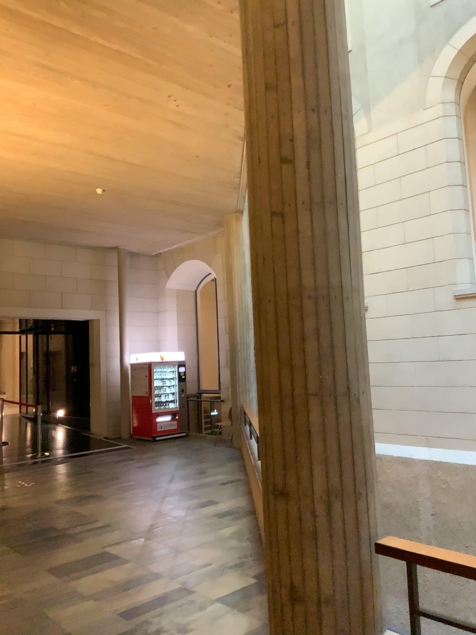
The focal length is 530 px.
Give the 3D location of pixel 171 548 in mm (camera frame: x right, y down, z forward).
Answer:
(-591, 2129, 4727)

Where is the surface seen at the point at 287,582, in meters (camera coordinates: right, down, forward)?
(0.22, 1.18, 2.29)

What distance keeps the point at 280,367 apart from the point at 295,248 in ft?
1.78

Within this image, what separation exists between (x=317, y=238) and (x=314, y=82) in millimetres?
739

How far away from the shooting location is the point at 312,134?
2.41 m

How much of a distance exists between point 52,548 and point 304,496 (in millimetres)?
3526

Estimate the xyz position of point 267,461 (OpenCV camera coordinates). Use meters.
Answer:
(0.14, 0.69, 2.41)

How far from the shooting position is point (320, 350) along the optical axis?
231 cm

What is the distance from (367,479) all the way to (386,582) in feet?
1.98

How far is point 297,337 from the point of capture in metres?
2.34

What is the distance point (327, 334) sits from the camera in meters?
2.32

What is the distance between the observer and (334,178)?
7.91 ft

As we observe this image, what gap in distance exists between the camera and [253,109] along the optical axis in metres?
2.58

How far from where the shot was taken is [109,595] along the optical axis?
3908 millimetres

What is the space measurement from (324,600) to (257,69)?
7.94ft

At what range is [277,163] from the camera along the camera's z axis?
8.00ft

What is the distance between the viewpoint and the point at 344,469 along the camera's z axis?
7.49 feet
